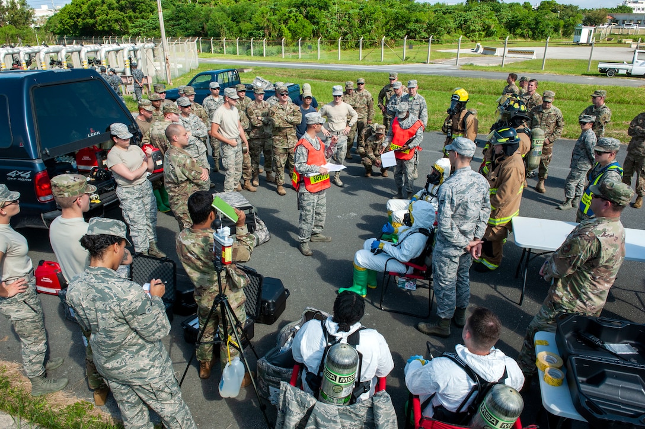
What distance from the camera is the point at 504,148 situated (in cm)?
554

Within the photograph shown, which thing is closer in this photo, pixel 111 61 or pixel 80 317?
pixel 80 317

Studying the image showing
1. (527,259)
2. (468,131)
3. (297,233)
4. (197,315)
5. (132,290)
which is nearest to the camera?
(132,290)

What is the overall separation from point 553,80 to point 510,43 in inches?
1143

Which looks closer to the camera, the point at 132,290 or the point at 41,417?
the point at 132,290

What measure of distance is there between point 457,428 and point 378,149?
306 inches

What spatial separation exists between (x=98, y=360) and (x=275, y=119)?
661 centimetres

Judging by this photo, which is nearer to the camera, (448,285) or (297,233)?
(448,285)

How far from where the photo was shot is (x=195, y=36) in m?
52.9

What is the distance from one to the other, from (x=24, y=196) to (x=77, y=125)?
1429 millimetres

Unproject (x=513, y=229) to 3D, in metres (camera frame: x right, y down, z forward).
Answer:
(2.60, 0.21, 5.43)

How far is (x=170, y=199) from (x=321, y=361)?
3981 millimetres

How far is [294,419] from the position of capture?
2.74 metres

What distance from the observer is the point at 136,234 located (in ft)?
19.5

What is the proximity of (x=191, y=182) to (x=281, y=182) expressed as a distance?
3236 mm

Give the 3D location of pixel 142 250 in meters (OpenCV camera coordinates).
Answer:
(-2.73, 0.54, 6.05)

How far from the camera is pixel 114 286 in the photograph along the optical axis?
106 inches

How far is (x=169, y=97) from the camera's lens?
15.6 meters

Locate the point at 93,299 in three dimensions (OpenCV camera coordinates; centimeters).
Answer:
(-153, 57, 267)

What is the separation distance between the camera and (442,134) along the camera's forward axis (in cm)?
1334

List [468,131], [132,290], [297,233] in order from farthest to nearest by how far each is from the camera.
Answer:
[468,131] > [297,233] > [132,290]

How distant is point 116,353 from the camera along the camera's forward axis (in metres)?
2.82

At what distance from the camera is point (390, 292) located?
5496 mm
